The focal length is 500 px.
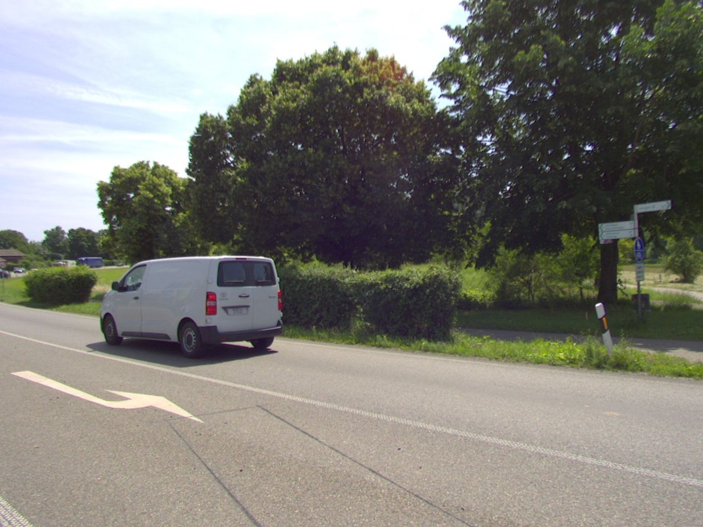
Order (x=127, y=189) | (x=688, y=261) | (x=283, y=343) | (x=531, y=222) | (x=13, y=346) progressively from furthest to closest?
(x=688, y=261), (x=127, y=189), (x=531, y=222), (x=13, y=346), (x=283, y=343)

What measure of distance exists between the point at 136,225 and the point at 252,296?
24.9 metres

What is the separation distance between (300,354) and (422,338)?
2807 mm

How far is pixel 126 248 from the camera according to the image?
1228 inches

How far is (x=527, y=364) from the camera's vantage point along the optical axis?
8.47 m

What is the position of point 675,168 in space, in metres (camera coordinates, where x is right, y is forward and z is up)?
(10.11, 15.74, 2.89)

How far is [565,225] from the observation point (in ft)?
50.5

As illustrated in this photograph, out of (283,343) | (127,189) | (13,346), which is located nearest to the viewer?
(283,343)

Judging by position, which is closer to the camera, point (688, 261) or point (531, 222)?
point (531, 222)

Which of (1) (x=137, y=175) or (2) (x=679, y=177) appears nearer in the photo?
(2) (x=679, y=177)

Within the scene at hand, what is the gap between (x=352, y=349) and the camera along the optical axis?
10513mm

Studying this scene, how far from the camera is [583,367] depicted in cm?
799

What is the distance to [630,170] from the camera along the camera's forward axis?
59.2 ft

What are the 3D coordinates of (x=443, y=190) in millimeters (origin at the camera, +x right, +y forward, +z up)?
(3793, 20923, 2926)

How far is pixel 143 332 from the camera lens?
33.4 ft

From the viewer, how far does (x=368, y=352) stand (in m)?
10.2

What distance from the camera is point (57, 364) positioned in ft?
30.1

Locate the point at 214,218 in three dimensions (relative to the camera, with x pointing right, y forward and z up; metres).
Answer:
(-4.93, 18.15, 1.56)

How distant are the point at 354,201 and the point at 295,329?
26.5ft

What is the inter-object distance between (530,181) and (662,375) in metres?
9.53

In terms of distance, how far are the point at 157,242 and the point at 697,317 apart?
94.4ft

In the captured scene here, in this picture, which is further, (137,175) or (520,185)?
(137,175)

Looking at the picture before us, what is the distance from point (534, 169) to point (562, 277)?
878 centimetres
